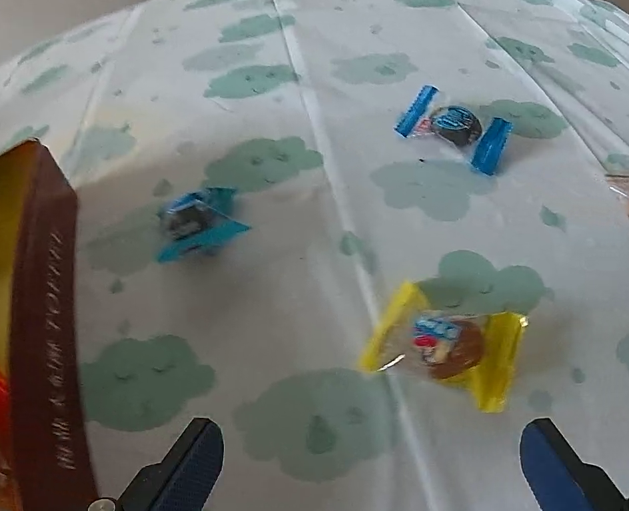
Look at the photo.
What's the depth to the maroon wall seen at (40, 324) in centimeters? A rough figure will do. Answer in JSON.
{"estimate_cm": 15}
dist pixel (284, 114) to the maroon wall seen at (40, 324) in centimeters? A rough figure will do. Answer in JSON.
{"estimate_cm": 18}
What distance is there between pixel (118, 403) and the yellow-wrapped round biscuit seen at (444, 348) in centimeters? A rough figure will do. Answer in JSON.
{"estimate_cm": 14}
